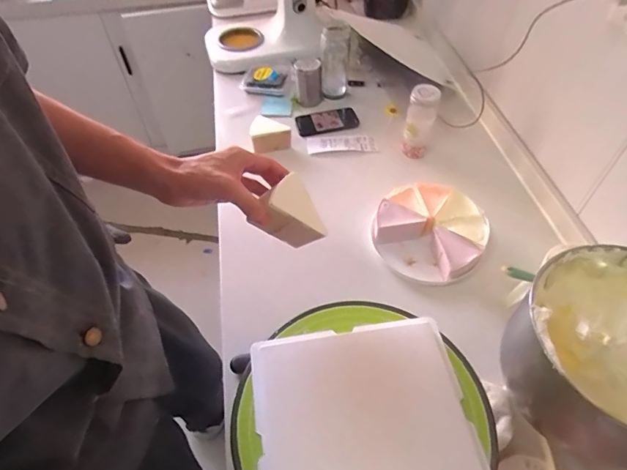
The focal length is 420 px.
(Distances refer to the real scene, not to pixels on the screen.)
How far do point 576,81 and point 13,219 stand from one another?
891mm

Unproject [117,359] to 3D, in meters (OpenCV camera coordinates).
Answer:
(-0.150, 0.095, 0.321)

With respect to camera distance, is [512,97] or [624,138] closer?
[624,138]

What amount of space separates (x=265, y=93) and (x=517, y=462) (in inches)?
36.23

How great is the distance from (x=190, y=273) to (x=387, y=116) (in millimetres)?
1109

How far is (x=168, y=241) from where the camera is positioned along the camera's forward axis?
1.785 meters

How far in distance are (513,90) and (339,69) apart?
0.400 m

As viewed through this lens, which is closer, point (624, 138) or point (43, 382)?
point (43, 382)

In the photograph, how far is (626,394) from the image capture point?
1.546 feet

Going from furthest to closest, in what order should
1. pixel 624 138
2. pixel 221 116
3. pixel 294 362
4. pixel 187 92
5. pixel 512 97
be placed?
pixel 187 92, pixel 221 116, pixel 512 97, pixel 624 138, pixel 294 362

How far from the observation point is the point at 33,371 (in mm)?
251

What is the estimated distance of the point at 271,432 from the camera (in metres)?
0.468

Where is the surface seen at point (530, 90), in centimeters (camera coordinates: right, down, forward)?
(46.3, -30.9, 89.6)

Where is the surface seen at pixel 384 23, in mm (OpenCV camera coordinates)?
(209, -621, 1230)

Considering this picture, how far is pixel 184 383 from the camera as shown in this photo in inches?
29.46

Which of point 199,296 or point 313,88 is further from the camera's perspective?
point 199,296

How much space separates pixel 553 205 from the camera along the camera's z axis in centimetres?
80.3

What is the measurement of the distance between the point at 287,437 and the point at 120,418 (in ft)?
0.576

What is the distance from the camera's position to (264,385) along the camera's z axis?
499 millimetres

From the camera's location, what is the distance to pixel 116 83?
1.731 m

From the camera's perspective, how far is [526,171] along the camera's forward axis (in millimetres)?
874

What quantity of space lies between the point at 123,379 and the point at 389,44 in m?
1.160

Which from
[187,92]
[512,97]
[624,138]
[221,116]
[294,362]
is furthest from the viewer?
[187,92]
